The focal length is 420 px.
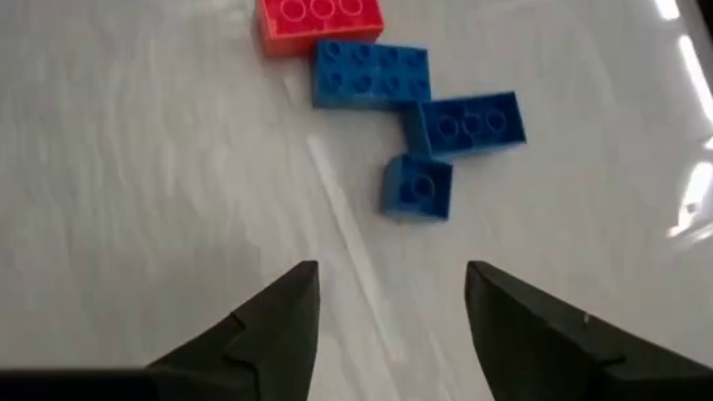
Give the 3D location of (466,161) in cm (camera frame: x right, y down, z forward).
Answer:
(6.8, -2.4, 26.7)

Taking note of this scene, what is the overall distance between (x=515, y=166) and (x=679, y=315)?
0.538 ft

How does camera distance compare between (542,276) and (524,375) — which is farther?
(542,276)

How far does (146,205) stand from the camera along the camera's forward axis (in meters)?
0.208

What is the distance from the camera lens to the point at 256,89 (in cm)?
23.4

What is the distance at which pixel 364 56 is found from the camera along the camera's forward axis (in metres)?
0.231

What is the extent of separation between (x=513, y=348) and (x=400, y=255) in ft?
0.537

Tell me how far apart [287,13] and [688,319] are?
13.22 inches

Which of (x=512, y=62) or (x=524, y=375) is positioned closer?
(x=524, y=375)

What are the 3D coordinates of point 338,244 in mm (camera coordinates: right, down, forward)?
(-10, 24, 234)

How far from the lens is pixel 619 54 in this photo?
0.321 m

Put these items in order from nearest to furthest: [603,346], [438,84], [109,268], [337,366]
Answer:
1. [603,346]
2. [109,268]
3. [337,366]
4. [438,84]

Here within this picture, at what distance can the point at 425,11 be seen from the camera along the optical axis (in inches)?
10.83

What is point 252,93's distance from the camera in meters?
0.233

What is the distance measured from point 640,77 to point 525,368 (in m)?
0.331

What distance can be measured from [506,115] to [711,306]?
0.219 m

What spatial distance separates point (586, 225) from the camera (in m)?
0.288

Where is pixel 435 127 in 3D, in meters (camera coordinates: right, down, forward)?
(0.044, -0.040, 0.238)

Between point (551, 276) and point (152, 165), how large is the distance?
24.4 cm

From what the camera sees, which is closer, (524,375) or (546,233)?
(524,375)

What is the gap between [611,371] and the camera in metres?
0.057

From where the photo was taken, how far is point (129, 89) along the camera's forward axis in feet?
0.704

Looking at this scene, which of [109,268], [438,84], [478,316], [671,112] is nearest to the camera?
[478,316]
